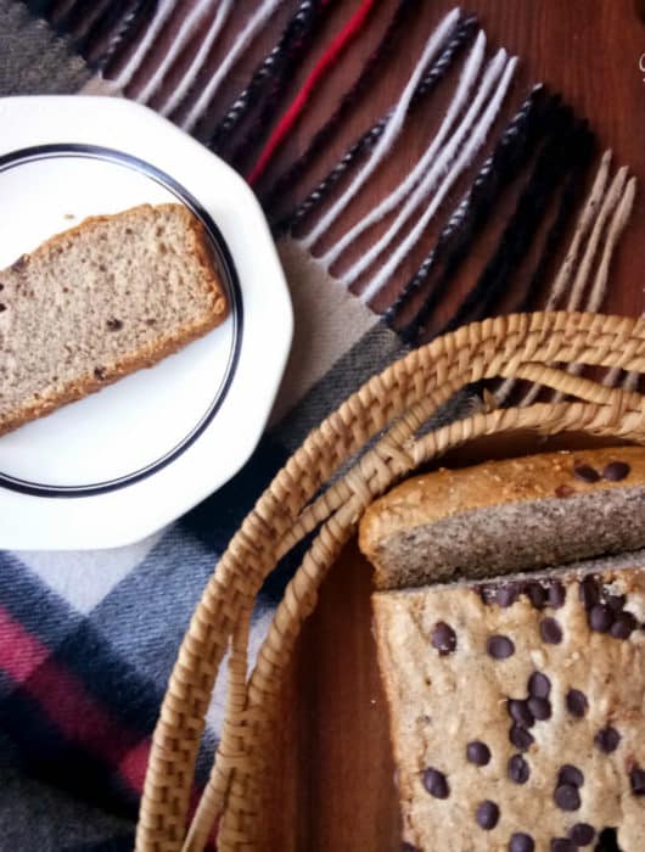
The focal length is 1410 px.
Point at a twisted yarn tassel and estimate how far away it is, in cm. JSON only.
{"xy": [449, 177], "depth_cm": 53.4}
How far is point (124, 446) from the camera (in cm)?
53.1
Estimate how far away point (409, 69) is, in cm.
53.3
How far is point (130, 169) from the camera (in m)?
0.525
